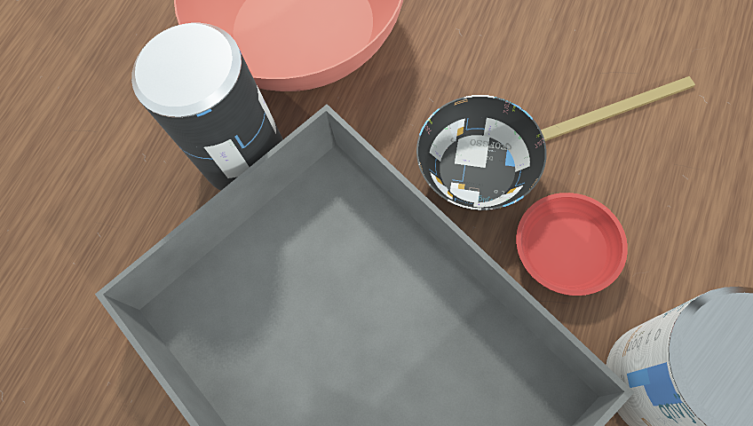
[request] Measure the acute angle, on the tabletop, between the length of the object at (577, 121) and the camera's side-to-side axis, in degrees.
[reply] 20 degrees.
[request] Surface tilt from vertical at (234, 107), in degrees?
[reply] 0 degrees.
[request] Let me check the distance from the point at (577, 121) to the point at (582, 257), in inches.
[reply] 4.3 inches.
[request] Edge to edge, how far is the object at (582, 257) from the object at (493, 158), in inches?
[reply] 0.4 inches.
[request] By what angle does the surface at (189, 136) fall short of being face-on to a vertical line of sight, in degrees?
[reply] 90 degrees.
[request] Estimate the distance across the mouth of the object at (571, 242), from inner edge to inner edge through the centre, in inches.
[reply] 2.6 inches.
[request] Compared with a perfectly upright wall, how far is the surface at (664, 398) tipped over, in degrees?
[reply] 0 degrees.
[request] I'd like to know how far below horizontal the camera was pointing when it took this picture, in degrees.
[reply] 68 degrees.
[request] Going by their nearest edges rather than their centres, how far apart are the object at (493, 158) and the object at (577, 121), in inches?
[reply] 0.7 inches.
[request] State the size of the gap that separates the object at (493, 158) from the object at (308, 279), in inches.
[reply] 0.5 inches.
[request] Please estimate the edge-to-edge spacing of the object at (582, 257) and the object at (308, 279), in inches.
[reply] 0.8 inches.
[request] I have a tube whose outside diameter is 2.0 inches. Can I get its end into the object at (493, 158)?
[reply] Yes.
